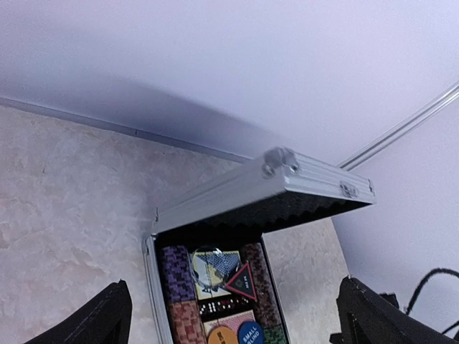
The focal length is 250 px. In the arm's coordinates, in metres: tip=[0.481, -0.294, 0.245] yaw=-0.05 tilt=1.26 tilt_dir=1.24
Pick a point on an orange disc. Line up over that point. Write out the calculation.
Orange disc: pixel (222, 335)
Where the gripper would land: (105, 320)
Gap right in the image ≈ 0.146 m
Gap up in the image ≈ -0.001 m
Image right, in the arm's axes = (cos(yaw), sin(yaw)) = (cos(-0.05), sin(-0.05)) = (0.999, -0.050)
Image up, in the arm's axes = (-sin(yaw), cos(yaw)) = (0.050, 0.999)
Move = gap right × image right + gap up × image up = 0.146 × (0.999, -0.050) + (-0.001) × (0.050, 0.999) = (0.146, -0.008) m
Goal = tip + move = (0.481, -0.294) + (0.146, -0.008) = (0.627, -0.302) m
Length of the move = √(0.146² + (-0.008)²) = 0.146 m
Lined up before the move (within 0.02 m)? 0.146 ≥ 0.02, so no
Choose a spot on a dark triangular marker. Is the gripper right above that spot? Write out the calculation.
Dark triangular marker: pixel (241, 282)
Where the gripper would land: (105, 320)
Gap right in the image ≈ 0.174 m
Gap up in the image ≈ 0.078 m
Image right, in the arm's axes = (cos(yaw), sin(yaw)) = (cos(-0.05), sin(-0.05)) = (0.999, -0.050)
Image up, in the arm's axes = (-sin(yaw), cos(yaw)) = (0.050, 0.999)
Move = gap right × image right + gap up × image up = 0.174 × (0.999, -0.050) + 0.078 × (0.050, 0.999) = (0.178, 0.069) m
Goal = tip + move = (0.481, -0.294) + (0.178, 0.069) = (0.659, -0.225) m
Length of the move = √(0.178² + 0.069²) = 0.191 m
Lined up (within 0.02 m)? 0.191 ≥ 0.02, so no
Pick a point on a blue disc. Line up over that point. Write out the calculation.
Blue disc: pixel (251, 333)
Where the gripper would land: (105, 320)
Gap right in the image ≈ 0.198 m
Gap up in the image ≈ 0.003 m
Image right, in the arm's axes = (cos(yaw), sin(yaw)) = (cos(-0.05), sin(-0.05)) = (0.999, -0.050)
Image up, in the arm's axes = (-sin(yaw), cos(yaw)) = (0.050, 0.999)
Move = gap right × image right + gap up × image up = 0.198 × (0.999, -0.050) + 0.003 × (0.050, 0.999) = (0.198, -0.007) m
Goal = tip + move = (0.481, -0.294) + (0.198, -0.007) = (0.679, -0.301) m
Length of the move = √(0.198² + (-0.007)²) = 0.198 m
Lined up before the move (within 0.02 m)? 0.198 ≥ 0.02, so no
